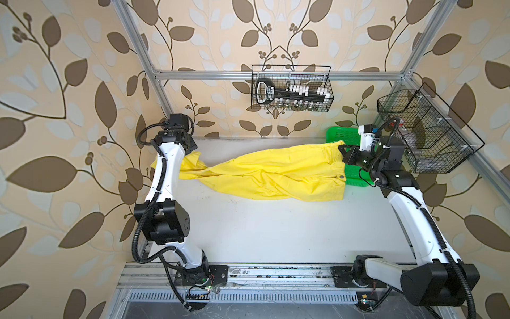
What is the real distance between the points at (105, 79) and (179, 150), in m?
0.42
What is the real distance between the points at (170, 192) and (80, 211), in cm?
35.5
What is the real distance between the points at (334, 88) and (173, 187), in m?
0.90
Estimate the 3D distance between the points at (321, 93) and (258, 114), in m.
0.40
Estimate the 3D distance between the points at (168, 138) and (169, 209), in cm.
21.7
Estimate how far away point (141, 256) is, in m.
0.82
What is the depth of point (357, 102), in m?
1.07
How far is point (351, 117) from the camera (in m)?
1.14
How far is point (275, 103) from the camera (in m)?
0.92
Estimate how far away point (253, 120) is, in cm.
115.1
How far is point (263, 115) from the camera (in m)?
1.13
